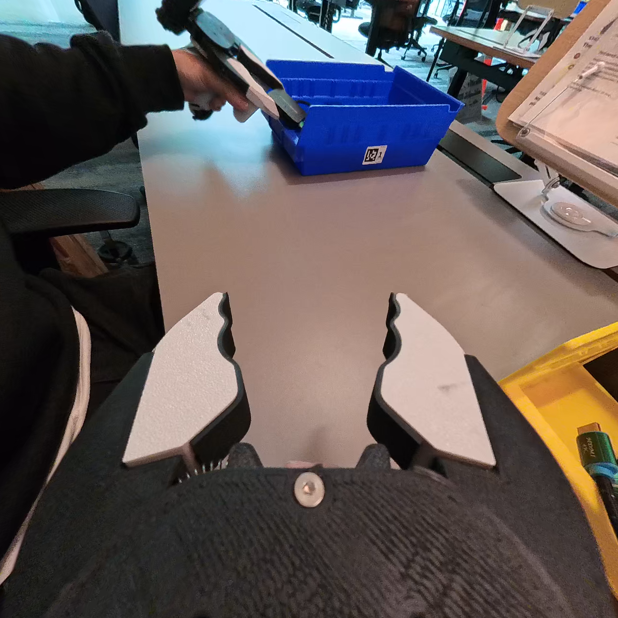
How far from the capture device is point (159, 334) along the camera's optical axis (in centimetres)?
32.9

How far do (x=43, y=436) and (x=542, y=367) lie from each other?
389 mm

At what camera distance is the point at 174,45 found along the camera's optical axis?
0.73 meters

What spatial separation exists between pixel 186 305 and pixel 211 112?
37.1cm

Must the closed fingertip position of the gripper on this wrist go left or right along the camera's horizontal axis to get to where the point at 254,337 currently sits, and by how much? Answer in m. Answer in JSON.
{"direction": "left", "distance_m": 0.054}

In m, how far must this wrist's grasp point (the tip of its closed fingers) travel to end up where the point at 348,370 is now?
0.13

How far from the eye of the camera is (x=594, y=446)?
0.18 meters

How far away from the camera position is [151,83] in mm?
359

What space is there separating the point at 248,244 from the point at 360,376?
21.0cm

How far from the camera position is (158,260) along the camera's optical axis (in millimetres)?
297

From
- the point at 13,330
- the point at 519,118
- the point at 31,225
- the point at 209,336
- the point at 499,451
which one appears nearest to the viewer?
the point at 499,451

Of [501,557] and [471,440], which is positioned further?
[471,440]

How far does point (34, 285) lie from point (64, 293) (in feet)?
0.11

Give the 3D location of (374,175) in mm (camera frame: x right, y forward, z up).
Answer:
(118, 471, 243)

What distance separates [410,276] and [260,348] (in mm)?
209

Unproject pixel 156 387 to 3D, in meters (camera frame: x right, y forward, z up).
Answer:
(-0.044, 0.075, -0.023)

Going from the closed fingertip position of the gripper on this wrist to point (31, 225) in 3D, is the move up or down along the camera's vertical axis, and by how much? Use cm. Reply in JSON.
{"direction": "up", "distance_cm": 10.4}

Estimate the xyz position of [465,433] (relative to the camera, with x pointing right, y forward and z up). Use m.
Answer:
(0.039, 0.064, -0.031)

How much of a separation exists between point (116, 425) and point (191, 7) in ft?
1.66

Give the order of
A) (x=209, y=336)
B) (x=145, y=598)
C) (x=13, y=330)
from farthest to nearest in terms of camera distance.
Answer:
(x=13, y=330)
(x=209, y=336)
(x=145, y=598)

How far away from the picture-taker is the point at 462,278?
1.110 ft

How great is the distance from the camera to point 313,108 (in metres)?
0.35

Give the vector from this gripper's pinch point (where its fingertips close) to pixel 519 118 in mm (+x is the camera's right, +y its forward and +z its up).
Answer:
(312, 241, 275)

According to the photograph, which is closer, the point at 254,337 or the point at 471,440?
the point at 471,440

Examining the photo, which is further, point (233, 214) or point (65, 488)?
point (233, 214)

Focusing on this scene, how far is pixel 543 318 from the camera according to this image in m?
0.31

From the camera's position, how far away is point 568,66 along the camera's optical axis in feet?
1.16
